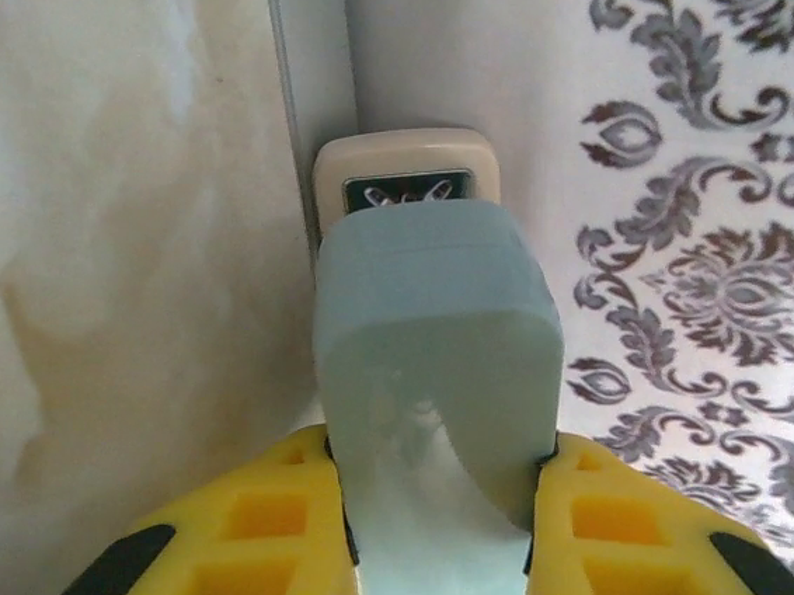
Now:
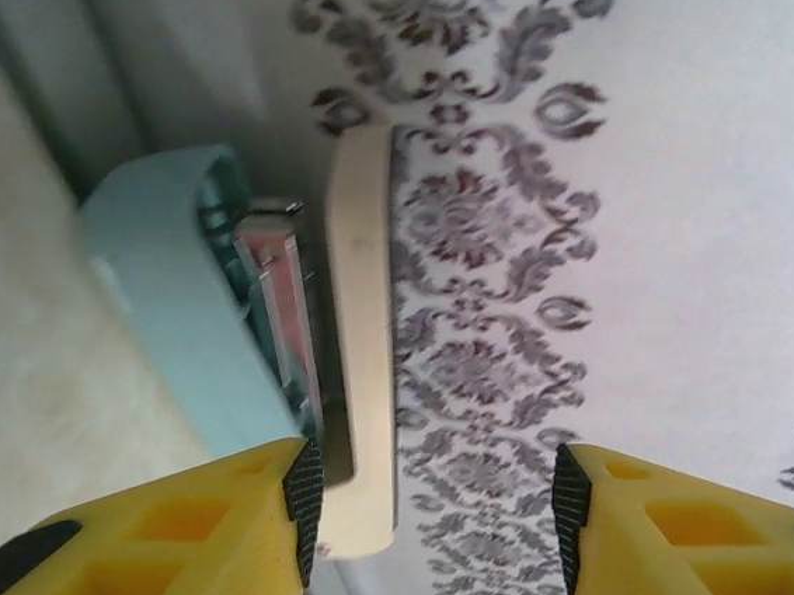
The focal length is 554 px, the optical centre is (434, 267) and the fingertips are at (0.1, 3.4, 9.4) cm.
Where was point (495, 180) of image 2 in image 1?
out of view
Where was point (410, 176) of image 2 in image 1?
[693, 227]
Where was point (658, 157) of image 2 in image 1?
out of view
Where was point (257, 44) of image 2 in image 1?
[535, 38]
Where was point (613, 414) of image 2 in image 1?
out of view
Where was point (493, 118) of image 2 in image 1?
out of view
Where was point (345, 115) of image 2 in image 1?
[626, 138]
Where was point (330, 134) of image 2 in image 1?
[596, 160]
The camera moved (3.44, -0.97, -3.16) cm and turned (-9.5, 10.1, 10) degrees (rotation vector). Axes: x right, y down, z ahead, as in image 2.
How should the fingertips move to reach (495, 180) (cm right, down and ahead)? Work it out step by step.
Same point in image 1: out of view, so can't triangulate
Estimated depth ≈ 13.8 cm
Right of the camera = (x − centre x) × depth / focal length = (495 − 434) × 13.8 / 554 = 1.5 cm
Down from the camera = (y − centre y) × depth / focal length = (180 − 267) × 13.8 / 554 = -2.2 cm
Offset = (right, down, depth) − fingertips = (1.5, -2.2, 13.8) − (0.1, 3.4, 9.4) = (1.4, -5.6, 4.4) cm
Would closing now pinch that exact spot? no
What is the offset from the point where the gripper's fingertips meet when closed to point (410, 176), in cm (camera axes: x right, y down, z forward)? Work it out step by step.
Same point in image 1: (693, 227)
Lens distortion: small
Without the rotation = (693, 227) rotated by (9.5, -10.1, -10) degrees = (570, 103)
Disparity in x = 570 − 410 = 160 px
Pixels from centre = 570 − 434 = 136 px
Depth = (focal length × move right − pixels from centre × move ahead) / disparity = (554 × 3.44 − 136 × (-3.16)) / 160 = (1905.76 − (-429.76)) / 160 = 2335.52 / 160 = 14.6 cm
Right of the camera = (x − centre x) × depth / focal length = (410 − 434) × 14.6 / 554 = -0.6 cm
Down from the camera = (y − centre y) × depth / focal length = (176 − 267) × 14.6 / 554 = -2.4 cm
Offset = (right, down, depth) − fingertips = (-0.6, -2.4, 14.6) − (0.1, 3.4, 9.4) = (-0.7, -5.8, 5.2) cm
Would closing now pinch that exact spot? no
